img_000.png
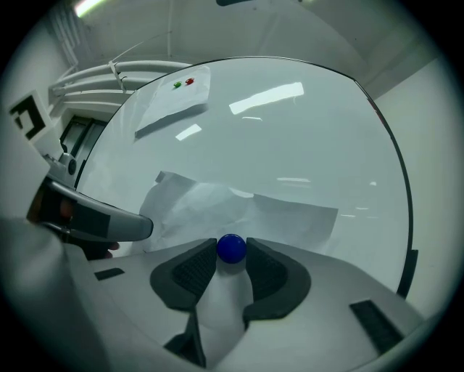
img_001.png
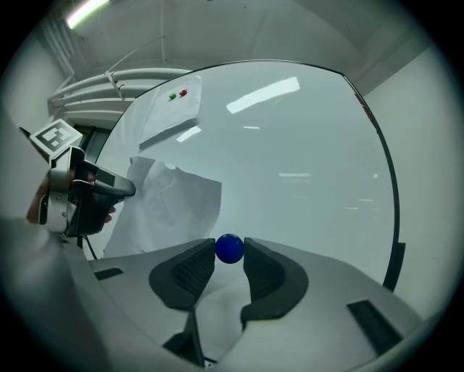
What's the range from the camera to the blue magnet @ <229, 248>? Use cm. 9.9
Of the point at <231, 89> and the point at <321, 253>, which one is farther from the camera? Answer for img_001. point at <231, 89>
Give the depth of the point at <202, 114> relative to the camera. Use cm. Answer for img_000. 17.6
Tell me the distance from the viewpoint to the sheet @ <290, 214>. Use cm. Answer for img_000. 10.1
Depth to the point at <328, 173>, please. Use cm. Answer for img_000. 10.6
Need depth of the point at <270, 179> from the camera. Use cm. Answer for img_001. 14.8
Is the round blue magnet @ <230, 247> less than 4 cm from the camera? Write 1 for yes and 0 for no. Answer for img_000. 0
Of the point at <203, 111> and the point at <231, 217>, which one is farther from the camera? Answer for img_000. point at <203, 111>
